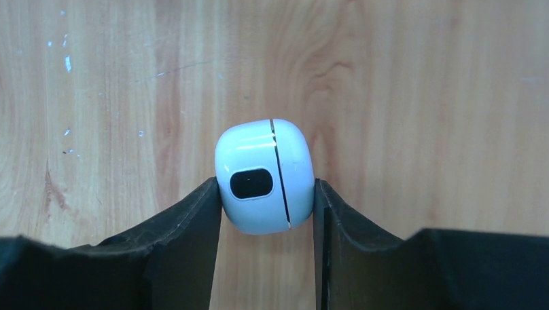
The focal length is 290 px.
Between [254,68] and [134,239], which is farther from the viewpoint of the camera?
[254,68]

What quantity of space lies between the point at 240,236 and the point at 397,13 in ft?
0.561

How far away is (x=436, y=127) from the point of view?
0.627 ft

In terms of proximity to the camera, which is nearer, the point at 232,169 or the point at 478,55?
the point at 232,169

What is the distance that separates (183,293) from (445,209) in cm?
18.1

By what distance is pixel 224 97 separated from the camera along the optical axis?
0.173 meters

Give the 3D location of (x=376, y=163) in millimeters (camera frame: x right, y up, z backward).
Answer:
(66, -6, -189)

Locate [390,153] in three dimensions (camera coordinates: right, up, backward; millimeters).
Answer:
(75, 1, -189)

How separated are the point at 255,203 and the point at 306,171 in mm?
27

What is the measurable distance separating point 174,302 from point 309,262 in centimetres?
12.4

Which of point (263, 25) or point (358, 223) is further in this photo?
point (263, 25)

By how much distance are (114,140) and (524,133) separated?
0.879 ft

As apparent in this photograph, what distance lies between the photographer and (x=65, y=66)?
160mm

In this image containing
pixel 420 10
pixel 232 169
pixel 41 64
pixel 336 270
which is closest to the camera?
pixel 336 270

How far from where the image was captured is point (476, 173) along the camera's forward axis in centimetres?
19.8

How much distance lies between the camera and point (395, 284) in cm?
4.6

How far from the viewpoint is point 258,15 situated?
0.559 ft

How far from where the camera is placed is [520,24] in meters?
0.191

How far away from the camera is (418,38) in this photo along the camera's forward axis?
18.4 cm

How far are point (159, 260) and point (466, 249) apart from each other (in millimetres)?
64

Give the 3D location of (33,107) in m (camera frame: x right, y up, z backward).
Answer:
(-0.134, 0.026, -0.160)

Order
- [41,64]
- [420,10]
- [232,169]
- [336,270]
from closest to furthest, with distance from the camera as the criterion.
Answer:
[336,270]
[232,169]
[41,64]
[420,10]

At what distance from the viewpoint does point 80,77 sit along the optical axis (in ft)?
0.531
